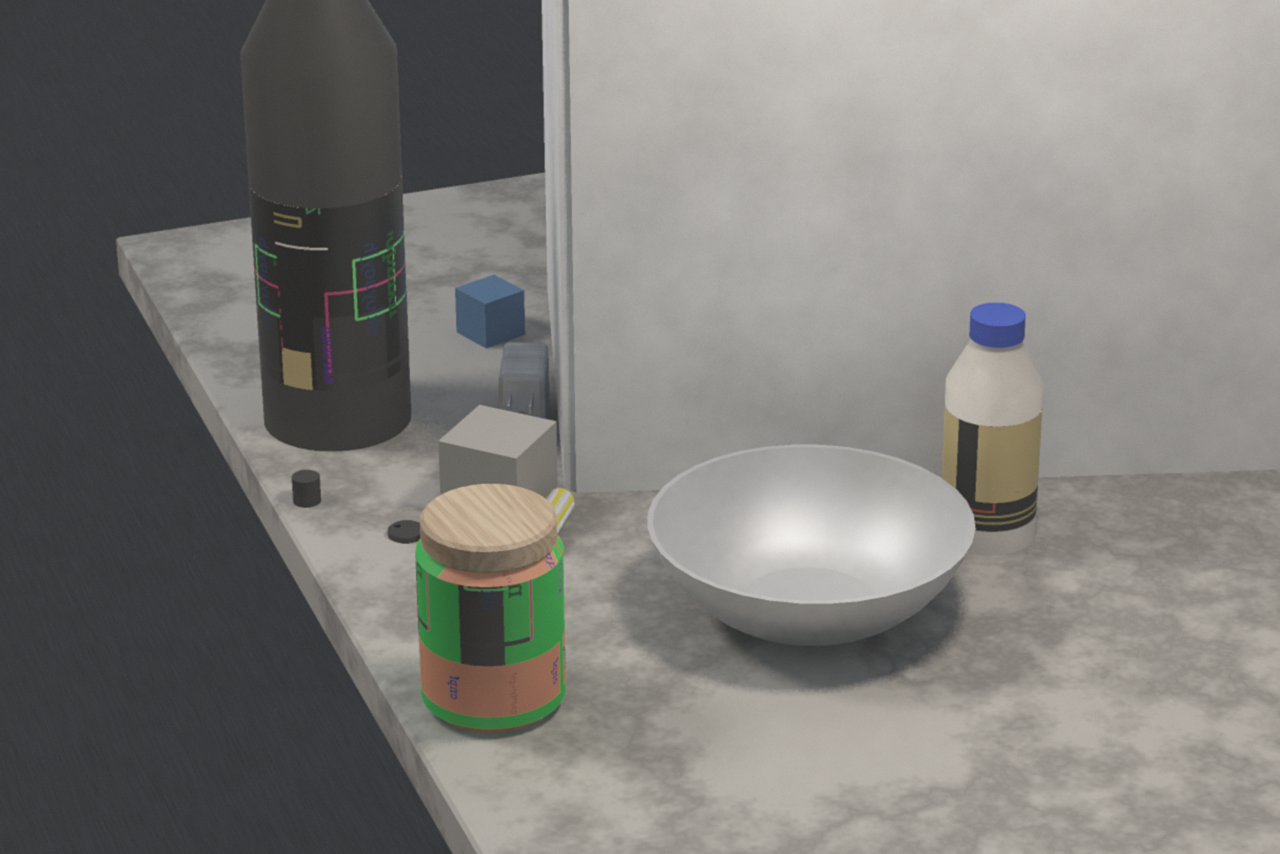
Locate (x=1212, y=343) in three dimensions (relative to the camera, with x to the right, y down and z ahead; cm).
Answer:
(32.3, -4.7, 188.2)

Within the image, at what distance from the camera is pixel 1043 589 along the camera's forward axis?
5.911 ft

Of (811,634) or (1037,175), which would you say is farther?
(1037,175)

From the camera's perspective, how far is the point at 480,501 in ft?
5.469

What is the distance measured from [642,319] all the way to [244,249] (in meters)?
0.441

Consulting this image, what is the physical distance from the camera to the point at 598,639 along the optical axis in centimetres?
175.8

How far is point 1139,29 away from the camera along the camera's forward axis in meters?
1.792

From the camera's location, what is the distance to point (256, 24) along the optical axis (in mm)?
1864

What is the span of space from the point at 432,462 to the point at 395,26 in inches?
98.29

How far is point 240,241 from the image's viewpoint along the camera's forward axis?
2.214 metres

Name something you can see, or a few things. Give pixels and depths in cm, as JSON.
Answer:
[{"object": "cap", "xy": [306, 488], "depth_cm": 188.1}, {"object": "jar", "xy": [490, 608], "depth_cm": 163.7}]

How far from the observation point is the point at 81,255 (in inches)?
146.64

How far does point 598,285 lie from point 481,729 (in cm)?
29.2

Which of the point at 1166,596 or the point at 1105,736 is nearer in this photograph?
the point at 1105,736

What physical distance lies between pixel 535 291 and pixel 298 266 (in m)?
0.278

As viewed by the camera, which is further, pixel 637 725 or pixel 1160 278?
pixel 1160 278

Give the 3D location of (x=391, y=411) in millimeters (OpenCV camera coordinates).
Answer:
(-146, -9, 1954)

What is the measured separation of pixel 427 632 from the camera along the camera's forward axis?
5.456 feet
